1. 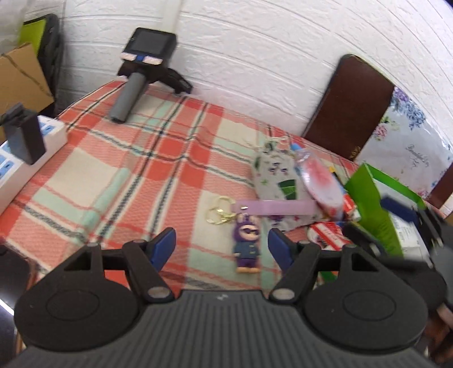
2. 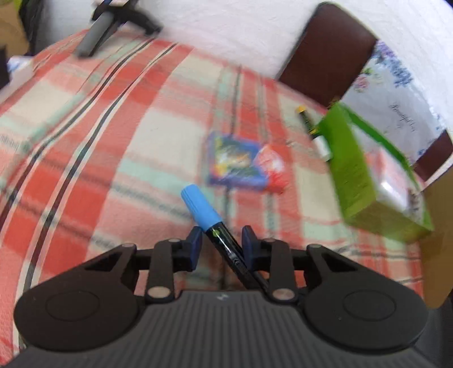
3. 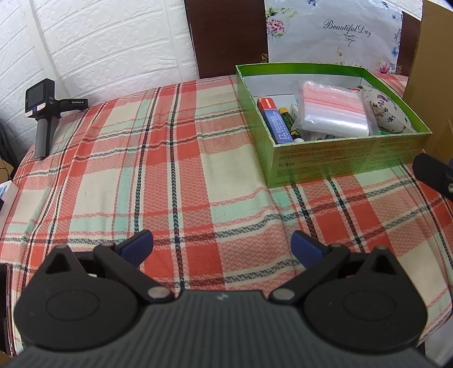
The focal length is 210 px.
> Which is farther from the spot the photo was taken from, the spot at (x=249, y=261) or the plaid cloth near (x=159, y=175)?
the plaid cloth near (x=159, y=175)
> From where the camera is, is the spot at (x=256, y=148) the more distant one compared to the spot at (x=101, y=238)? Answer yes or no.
yes
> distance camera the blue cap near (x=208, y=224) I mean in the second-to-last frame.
152 millimeters
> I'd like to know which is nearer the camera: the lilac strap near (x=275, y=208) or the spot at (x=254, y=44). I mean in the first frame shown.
the lilac strap near (x=275, y=208)
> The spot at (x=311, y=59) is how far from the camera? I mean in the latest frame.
433 millimeters
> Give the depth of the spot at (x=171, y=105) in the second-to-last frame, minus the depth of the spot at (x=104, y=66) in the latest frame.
-154 millimeters
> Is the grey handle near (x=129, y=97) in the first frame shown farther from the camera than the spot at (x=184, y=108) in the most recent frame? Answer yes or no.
no
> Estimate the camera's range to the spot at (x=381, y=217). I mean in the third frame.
199 millimeters
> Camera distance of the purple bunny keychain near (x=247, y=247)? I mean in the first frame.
211 millimeters
